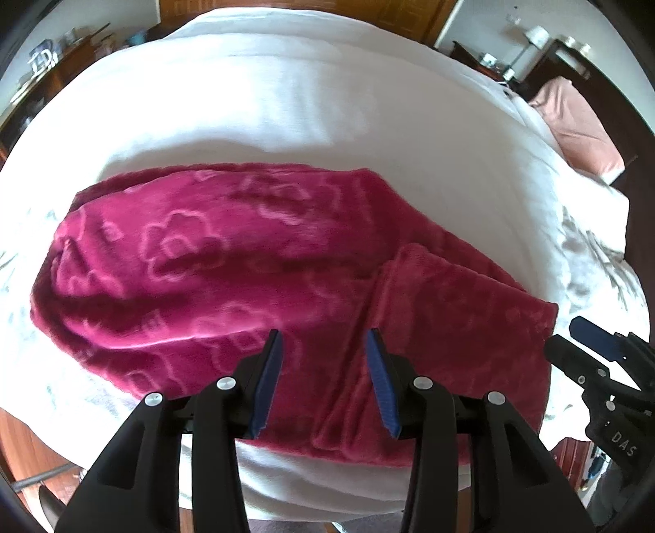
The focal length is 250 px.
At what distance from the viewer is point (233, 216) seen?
0.201 m

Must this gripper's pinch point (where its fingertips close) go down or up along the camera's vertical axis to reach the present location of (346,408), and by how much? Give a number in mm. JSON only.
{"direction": "down", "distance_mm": 68}

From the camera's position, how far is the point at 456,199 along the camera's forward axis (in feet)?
0.983

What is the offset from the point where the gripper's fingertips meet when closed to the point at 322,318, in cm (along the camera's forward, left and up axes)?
(7.0, 0.1, 0.1)

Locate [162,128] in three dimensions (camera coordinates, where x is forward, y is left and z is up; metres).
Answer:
(0.238, 0.206, 0.188)

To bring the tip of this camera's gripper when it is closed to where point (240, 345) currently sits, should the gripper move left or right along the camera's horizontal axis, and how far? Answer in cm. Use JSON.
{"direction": "left", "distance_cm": 6.9}

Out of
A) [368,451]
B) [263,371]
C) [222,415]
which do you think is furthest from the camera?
[368,451]

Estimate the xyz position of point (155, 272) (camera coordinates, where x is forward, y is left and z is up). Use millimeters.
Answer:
(195, 151, 3)

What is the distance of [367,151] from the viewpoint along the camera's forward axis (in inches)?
11.25

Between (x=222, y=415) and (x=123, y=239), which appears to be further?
(x=123, y=239)

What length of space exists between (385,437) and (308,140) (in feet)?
1.019

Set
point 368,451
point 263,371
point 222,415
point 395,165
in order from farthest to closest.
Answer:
point 395,165
point 368,451
point 263,371
point 222,415

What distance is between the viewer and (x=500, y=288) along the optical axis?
0.210 meters

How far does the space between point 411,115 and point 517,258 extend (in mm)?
267

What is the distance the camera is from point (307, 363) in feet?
0.646

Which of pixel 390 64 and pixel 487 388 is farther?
pixel 390 64

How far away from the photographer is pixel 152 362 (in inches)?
7.21

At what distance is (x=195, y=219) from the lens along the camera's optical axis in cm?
20.0

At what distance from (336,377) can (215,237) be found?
0.510 ft

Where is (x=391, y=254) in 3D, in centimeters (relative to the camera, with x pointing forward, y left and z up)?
(21.7, -5.9, 1.8)

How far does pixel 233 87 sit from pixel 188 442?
41.6 cm

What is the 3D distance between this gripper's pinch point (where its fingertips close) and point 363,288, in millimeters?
88

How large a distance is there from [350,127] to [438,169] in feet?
0.433

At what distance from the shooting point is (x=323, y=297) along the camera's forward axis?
0.201 meters

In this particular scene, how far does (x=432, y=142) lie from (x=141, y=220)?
0.381 m

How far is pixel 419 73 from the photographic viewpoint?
1.183 feet
